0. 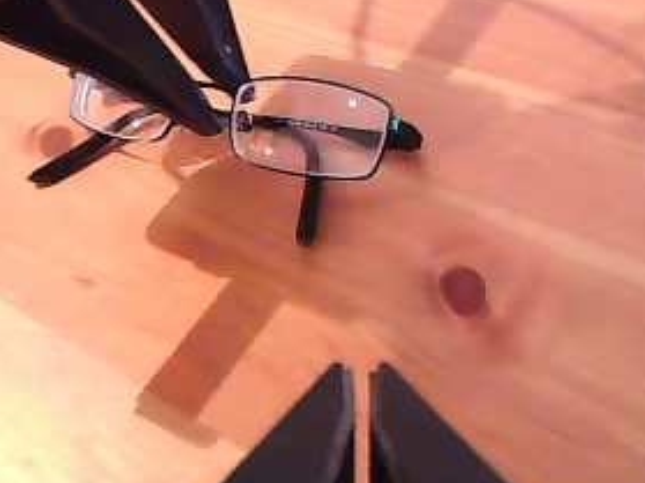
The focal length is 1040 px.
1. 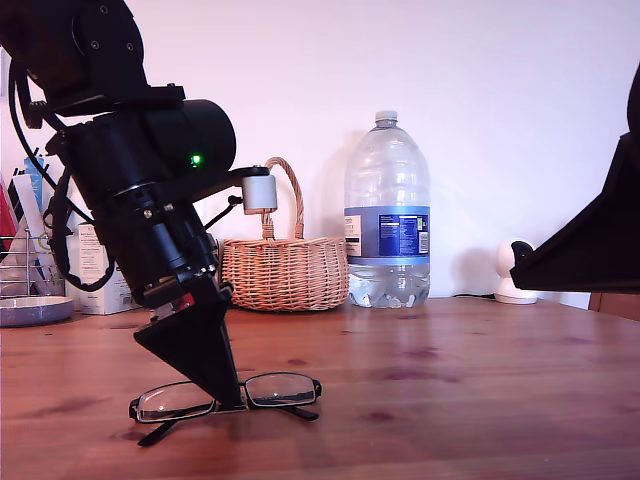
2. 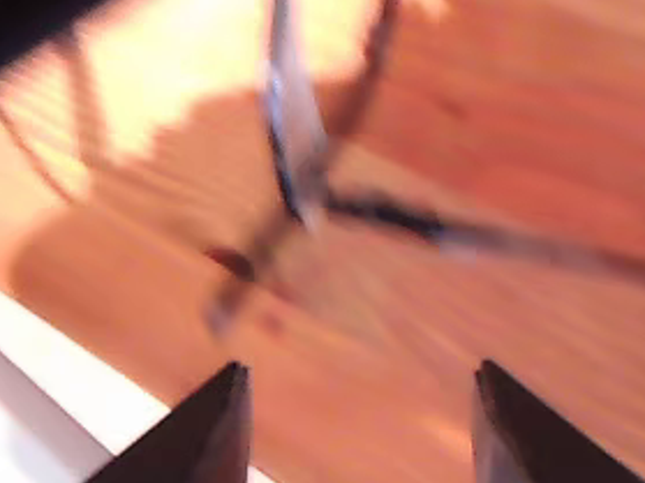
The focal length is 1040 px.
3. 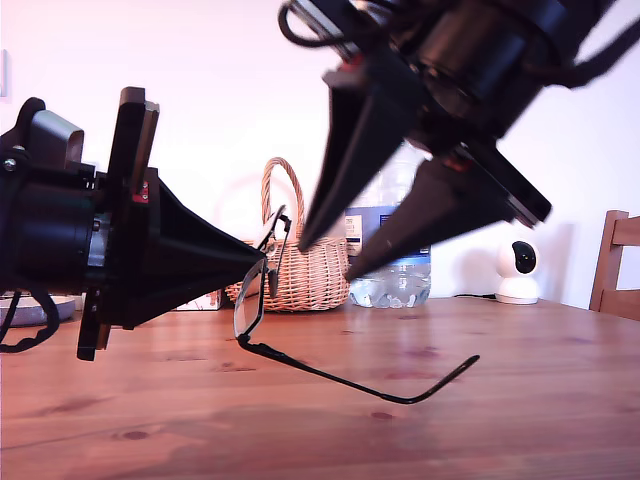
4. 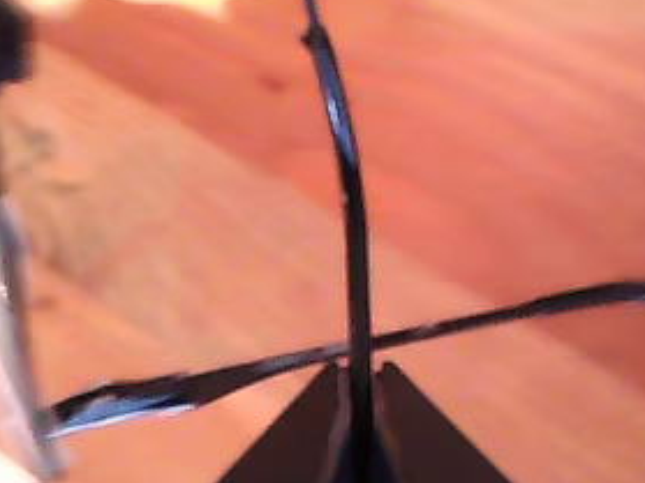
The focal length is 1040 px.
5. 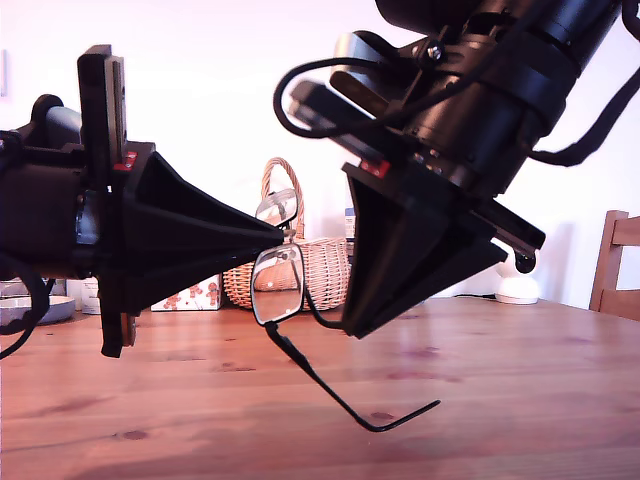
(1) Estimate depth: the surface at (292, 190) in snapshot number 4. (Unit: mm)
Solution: 219 mm
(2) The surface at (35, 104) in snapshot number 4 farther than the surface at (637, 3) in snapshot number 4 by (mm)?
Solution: 54 mm
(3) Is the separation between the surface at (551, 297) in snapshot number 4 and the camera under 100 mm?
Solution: no
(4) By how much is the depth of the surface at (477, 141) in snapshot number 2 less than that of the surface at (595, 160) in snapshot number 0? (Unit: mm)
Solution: 43 mm
